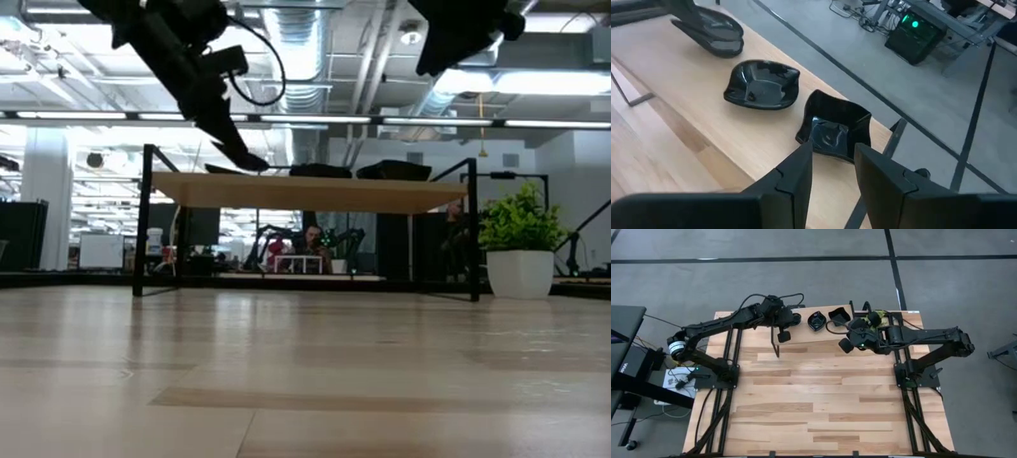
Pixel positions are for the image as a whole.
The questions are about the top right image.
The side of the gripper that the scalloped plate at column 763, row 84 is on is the left.
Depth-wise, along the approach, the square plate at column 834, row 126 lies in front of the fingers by 0.14m.
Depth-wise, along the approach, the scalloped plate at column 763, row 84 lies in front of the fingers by 0.18m.
